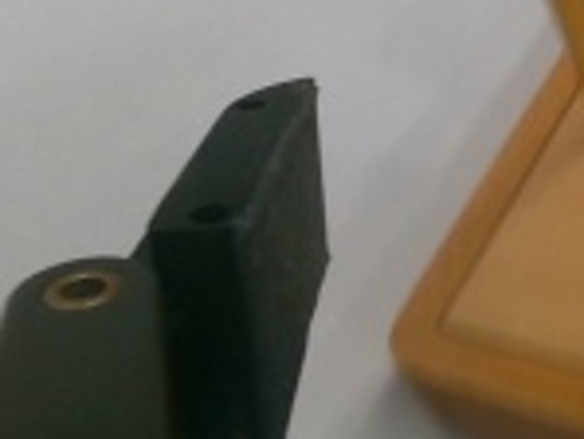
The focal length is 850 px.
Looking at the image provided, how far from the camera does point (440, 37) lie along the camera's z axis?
20.0 cm

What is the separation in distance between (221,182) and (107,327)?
20 mm

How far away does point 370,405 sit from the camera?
15.7cm

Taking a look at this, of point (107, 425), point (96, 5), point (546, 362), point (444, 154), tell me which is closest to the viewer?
point (107, 425)

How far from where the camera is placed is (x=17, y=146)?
0.19 meters

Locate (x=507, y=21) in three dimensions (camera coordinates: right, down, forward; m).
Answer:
(0.053, -0.049, 0.201)

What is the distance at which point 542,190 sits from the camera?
0.16 m

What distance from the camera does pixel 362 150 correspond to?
185mm

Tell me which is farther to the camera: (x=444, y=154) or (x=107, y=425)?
(x=444, y=154)

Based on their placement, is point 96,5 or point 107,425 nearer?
point 107,425

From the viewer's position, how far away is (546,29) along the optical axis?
200mm

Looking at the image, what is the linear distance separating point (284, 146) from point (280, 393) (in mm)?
26

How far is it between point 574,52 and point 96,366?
10.2cm

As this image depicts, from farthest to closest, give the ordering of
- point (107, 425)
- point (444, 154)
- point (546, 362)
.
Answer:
point (444, 154)
point (546, 362)
point (107, 425)

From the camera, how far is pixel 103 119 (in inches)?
7.50

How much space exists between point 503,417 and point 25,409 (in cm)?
9.5

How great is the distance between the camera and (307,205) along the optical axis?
10.5cm

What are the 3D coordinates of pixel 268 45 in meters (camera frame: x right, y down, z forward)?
(-0.005, -0.040, 0.199)

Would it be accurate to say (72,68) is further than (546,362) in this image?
Yes

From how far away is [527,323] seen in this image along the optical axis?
144mm

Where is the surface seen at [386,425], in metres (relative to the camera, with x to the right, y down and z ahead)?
(0.018, 0.037, 0.155)

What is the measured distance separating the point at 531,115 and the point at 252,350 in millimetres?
112

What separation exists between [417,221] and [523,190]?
0.93 inches
